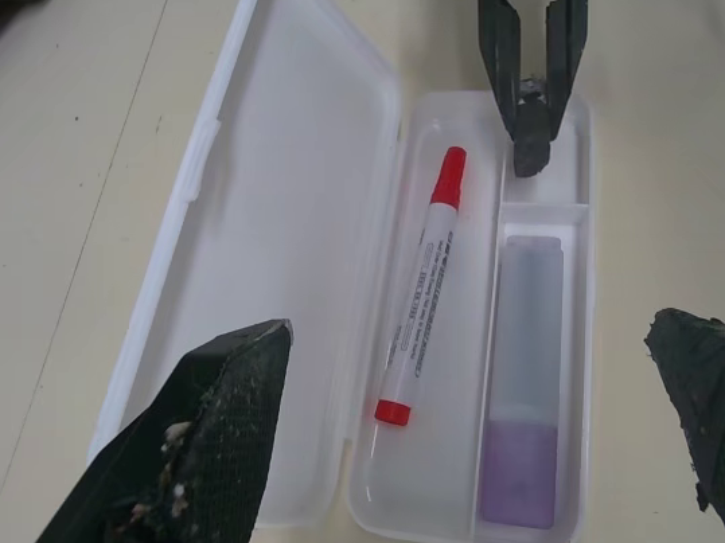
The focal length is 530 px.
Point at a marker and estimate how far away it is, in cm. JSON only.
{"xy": [408, 350], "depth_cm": 21.3}
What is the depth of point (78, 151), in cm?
30.2
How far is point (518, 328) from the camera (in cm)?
21.6
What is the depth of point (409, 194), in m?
0.247
